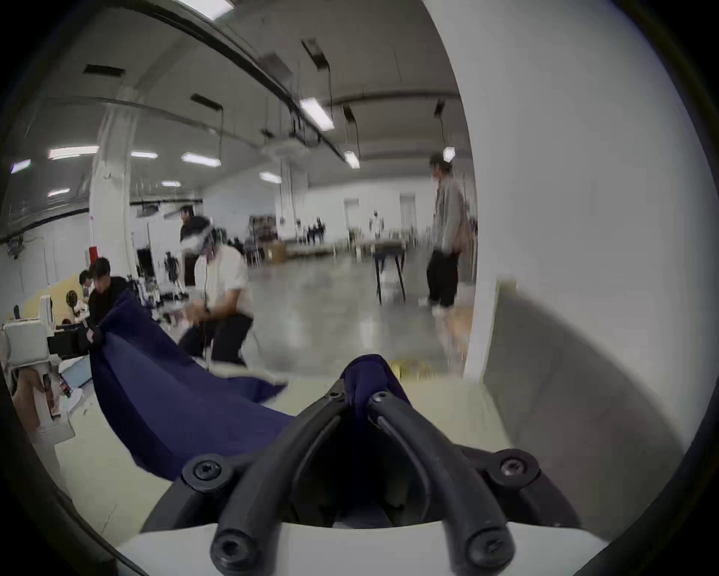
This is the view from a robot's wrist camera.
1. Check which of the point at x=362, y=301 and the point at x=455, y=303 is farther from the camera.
point at x=362, y=301
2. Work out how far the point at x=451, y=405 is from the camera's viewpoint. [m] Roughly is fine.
0.6
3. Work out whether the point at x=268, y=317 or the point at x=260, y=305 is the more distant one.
point at x=260, y=305
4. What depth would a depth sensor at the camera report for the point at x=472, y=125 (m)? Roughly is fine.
0.6
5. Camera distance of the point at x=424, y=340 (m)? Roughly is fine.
1.8
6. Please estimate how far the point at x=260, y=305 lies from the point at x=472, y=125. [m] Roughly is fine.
3.3
